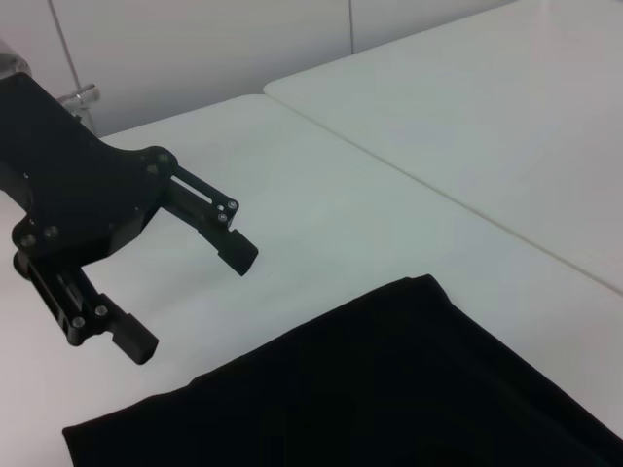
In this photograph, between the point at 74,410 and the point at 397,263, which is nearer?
the point at 74,410

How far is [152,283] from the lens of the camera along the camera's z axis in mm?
461

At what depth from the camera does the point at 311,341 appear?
0.386m

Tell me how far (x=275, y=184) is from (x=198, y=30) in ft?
1.024

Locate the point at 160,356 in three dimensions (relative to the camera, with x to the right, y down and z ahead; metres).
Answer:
(-0.105, 0.081, 0.394)

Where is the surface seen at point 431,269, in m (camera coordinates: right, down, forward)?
(0.086, 0.025, 0.442)

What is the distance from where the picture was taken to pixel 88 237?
0.880 feet

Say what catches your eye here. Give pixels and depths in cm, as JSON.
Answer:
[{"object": "shirt", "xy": [388, 389], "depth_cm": 34.6}]

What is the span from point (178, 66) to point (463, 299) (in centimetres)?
53.8

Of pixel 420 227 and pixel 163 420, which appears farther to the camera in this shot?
pixel 420 227

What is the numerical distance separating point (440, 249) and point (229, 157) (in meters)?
0.275

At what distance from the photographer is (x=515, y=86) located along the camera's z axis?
70.7cm

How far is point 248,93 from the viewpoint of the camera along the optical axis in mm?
845

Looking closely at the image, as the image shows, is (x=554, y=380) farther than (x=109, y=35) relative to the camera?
No

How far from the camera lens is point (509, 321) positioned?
0.390 m

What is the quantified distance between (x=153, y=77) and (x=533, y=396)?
62.9cm

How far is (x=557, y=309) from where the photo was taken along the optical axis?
395 mm

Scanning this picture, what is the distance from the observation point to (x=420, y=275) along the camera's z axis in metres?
0.436
